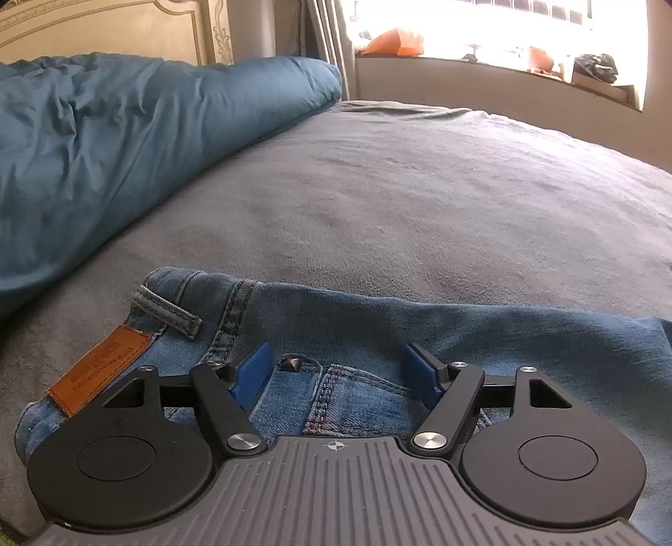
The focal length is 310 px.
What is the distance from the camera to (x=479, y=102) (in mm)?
1099

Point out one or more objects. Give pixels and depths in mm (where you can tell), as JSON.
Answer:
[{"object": "flat grey bedspread", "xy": [420, 189], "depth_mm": 306}, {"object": "overexposed bright window", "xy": [504, 25]}]

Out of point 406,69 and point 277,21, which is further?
point 406,69

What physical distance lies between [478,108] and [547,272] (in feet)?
4.09

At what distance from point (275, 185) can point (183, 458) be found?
0.32 metres

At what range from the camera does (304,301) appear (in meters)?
0.17

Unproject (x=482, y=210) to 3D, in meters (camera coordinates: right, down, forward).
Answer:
(0.134, -0.062, 0.266)

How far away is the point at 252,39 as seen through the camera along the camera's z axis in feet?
3.29

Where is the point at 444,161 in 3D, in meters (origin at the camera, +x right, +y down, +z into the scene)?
(0.137, -0.149, 0.369)

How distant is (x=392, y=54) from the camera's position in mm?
1163

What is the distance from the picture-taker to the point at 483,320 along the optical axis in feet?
0.48

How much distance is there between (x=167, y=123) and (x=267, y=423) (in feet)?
1.16

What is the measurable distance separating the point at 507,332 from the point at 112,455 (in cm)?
16.3

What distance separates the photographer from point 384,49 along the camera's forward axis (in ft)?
3.86

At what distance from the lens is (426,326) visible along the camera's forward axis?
0.489 feet

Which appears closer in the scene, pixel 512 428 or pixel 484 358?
pixel 512 428

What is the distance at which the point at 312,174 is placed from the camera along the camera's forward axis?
13.78 inches

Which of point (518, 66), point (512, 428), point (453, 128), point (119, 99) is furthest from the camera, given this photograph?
point (518, 66)
